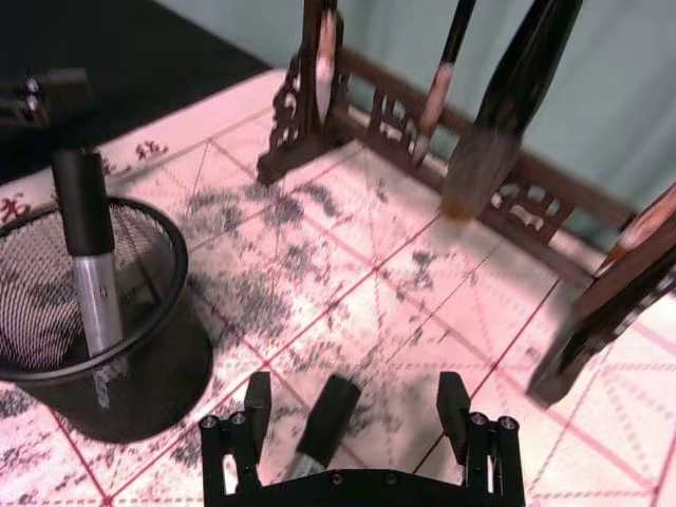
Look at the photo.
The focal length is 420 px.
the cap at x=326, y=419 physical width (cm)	2.0
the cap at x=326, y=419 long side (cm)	4.5
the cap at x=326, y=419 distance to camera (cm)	21.2
